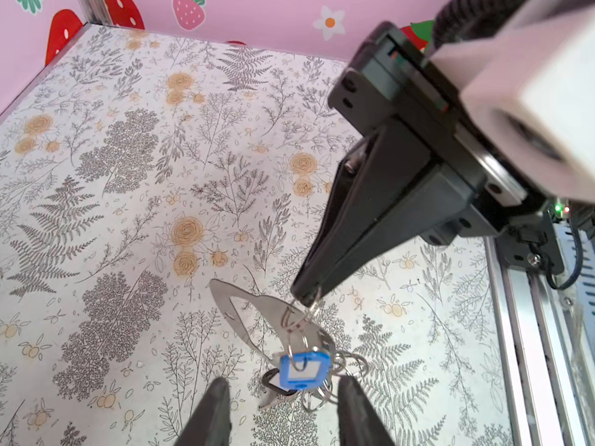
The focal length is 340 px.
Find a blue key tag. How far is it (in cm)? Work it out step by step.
Pixel: (302, 374)
Opposite edges: (280, 370), (328, 370)
Size in pixels = 328 - 280 = 48 px
Real size: about 2.2 cm
Distance = focal length * real size / size in pixels = 340 * 2.2 / 48 = 15.6 cm
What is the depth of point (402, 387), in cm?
33.3
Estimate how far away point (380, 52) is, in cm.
13.5
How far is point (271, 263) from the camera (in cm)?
39.9
